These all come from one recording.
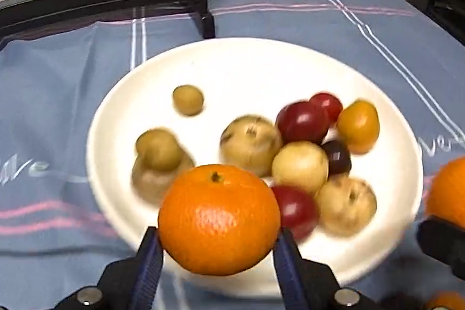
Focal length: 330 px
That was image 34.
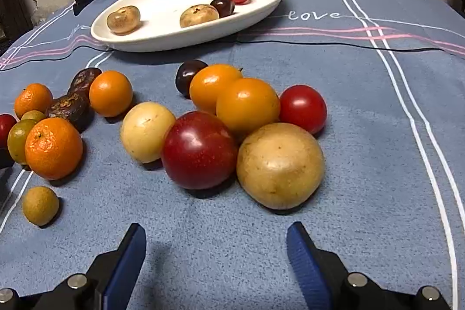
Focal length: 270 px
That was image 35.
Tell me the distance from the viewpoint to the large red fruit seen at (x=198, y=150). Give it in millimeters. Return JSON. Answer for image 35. {"estimate_mm": 131}
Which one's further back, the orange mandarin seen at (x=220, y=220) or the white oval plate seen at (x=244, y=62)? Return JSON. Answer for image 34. {"estimate": "white oval plate"}
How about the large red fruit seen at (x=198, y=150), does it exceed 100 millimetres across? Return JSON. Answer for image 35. {"estimate": false}
